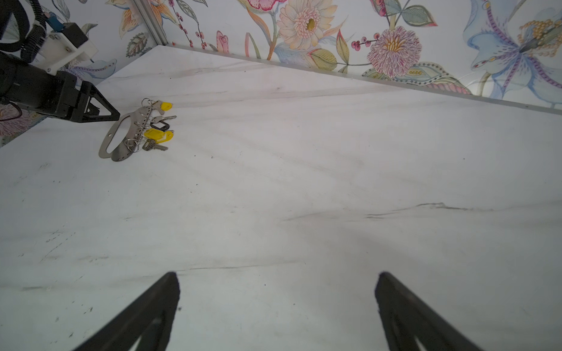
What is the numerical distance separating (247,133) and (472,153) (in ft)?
1.117

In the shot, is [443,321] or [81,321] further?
[81,321]

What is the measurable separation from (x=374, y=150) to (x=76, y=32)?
1.707 feet

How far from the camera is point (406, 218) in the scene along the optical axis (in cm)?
25.2

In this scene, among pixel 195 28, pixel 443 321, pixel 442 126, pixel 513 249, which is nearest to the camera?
pixel 443 321

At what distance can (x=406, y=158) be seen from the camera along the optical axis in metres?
0.298

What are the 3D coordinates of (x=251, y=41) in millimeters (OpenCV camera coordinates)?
(-80, -338, 528)

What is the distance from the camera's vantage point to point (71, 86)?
0.309 metres

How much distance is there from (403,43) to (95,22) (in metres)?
0.791

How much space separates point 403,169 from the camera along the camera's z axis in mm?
289

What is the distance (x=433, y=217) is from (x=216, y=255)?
26.7 cm

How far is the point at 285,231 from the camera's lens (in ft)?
0.853

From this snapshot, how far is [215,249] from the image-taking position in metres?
0.257

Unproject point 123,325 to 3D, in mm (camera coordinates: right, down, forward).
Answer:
(-50, 45, 65)

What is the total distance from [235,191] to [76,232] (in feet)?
0.790

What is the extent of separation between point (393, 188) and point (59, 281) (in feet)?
1.472

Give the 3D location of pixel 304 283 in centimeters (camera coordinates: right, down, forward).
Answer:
(2.5, 11.0, 22.6)

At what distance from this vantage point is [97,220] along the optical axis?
11.84 inches

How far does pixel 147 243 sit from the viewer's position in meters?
0.271

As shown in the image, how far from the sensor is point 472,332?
0.192 meters

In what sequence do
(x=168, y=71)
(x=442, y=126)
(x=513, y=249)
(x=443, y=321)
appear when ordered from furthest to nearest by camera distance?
(x=168, y=71) → (x=442, y=126) → (x=513, y=249) → (x=443, y=321)

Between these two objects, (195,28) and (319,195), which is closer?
(319,195)

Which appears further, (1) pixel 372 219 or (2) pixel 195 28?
(2) pixel 195 28
